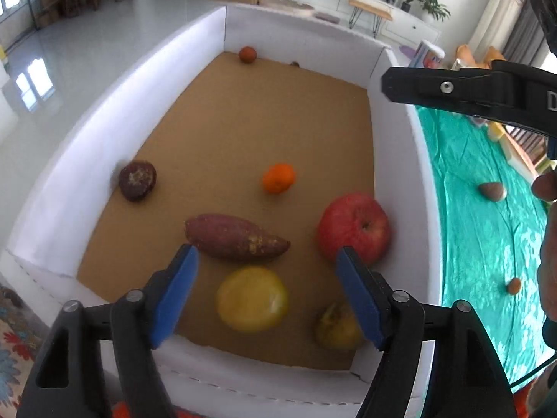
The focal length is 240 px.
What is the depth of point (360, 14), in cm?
193.9
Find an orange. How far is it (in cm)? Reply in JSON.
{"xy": [280, 177], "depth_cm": 23.7}
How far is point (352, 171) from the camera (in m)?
0.284
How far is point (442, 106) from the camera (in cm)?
7.4
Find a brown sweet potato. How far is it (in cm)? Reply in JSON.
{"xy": [223, 236], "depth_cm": 19.5}
